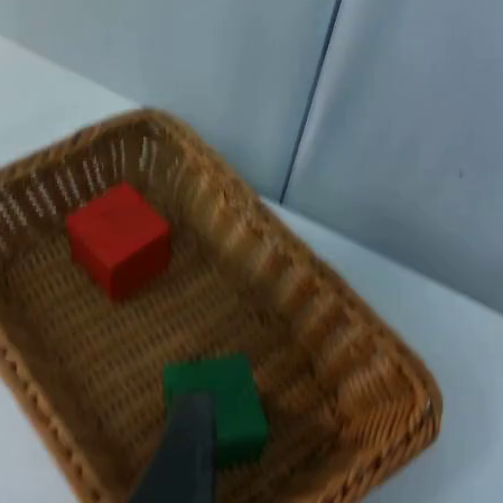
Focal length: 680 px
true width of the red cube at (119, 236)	68 millimeters
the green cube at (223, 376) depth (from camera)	380 millimeters
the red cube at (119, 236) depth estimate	429 millimeters
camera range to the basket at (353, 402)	417 millimeters
